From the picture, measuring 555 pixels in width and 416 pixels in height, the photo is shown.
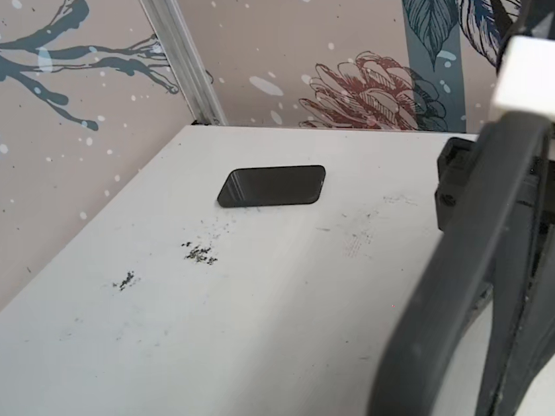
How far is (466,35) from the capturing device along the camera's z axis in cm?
60.9

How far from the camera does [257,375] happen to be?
1.542ft

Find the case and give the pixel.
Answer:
(425, 363)

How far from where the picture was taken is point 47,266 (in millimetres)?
710

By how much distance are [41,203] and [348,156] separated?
42.9 cm

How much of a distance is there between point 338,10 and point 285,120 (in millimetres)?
250

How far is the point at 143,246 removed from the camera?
0.680 metres

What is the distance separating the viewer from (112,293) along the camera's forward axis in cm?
63.0

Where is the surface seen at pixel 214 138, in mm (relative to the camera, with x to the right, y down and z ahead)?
(-98, -116, 849)

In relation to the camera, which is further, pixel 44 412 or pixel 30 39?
pixel 30 39

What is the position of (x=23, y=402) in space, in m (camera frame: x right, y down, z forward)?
(-0.245, 0.186, 0.547)

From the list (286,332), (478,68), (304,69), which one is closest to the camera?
(286,332)

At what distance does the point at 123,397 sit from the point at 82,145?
395mm

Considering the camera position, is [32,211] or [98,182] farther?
[98,182]

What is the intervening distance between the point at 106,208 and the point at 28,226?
3.94 inches

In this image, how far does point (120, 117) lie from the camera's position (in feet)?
2.683

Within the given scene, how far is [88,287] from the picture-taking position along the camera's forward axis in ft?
2.138

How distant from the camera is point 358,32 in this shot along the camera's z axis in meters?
0.691
